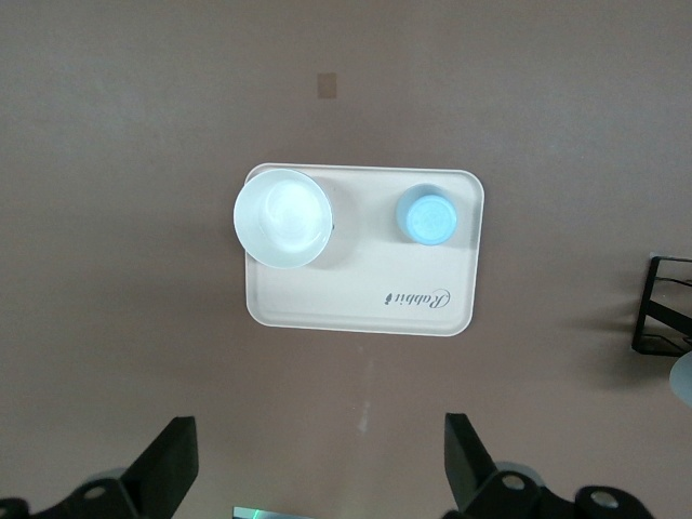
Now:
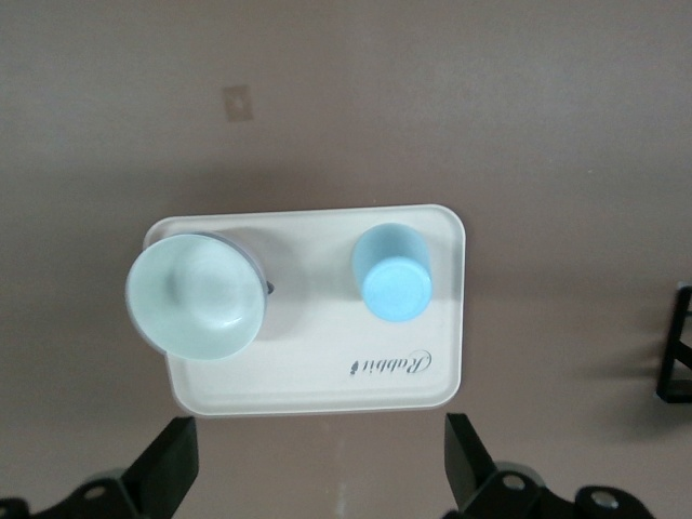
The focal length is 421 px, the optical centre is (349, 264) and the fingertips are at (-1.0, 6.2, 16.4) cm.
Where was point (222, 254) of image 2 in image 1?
[301, 193]
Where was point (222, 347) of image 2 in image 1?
[291, 261]
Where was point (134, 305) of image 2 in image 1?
[235, 220]
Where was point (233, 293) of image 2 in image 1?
[305, 224]
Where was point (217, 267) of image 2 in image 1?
[297, 203]
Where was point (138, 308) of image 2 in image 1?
[238, 223]
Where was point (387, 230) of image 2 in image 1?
[426, 186]
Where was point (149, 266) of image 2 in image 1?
[250, 193]
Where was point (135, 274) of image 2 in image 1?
[241, 195]
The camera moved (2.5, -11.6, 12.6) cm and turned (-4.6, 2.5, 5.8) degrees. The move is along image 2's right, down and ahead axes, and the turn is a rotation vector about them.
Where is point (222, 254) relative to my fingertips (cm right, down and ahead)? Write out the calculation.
In image 1: (301, 193)
Lens distortion: small
With the camera's turn undone = (301, 193) rotated by (4.6, -2.5, -5.8) degrees = (273, 163)
Parallax in y = 163 − 254 = -91 px
Pixels from centre = 163 − 264 = -101 px
Depth = (focal length × move down − pixels from centre × move ahead) ÷ parallax = (421 × (-11.6) − (-101) × 12.6) ÷ (-91) = (-4883.6 − (-1272.6)) ÷ (-91) = -3611 ÷ (-91) = 39.7 cm
Right of the camera = (x − centre x) × depth ÷ focal length = (222 − 349) × 39.7 ÷ 421 = -12.0 cm
Down from the camera = (y − centre y) × depth ÷ focal length = (254 − 264) × 39.7 ÷ 421 = -0.9 cm
Offset = (right, down, depth) − fingertips = (-12.0, -0.9, 39.7) − (-1.0, 6.2, 16.4) = (-11.0, -7.1, 23.3) cm
Between the fingers? no
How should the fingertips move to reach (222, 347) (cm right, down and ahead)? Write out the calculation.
In image 1: (291, 261)
Lens distortion: small
With the camera's turn undone = (291, 261) rotated by (4.6, -2.5, -5.8) degrees = (270, 234)
Parallax in y = 234 − 347 = -113 px
Pixels from centre = 234 − 264 = -30 px
Depth = (focal length × move down − pixels from centre × move ahead) ÷ parallax = (421 × (-11.6) − (-30) × 12.6) ÷ (-113) = (-4883.6 − (-378)) ÷ (-113) = -4505.6 ÷ (-113) = 39.9 cm
Right of the camera = (x − centre x) × depth ÷ focal length = (222 − 349) × 39.9 ÷ 421 = -12.0 cm
Down from the camera = (y − centre y) × depth ÷ focal length = (347 − 264) × 39.9 ÷ 421 = 7.9 cm
Offset = (right, down, depth) − fingertips = (-12.0, 7.9, 39.9) − (-1.0, 6.2, 16.4) = (-11.0, 1.7, 23.5) cm
Between the fingers? no
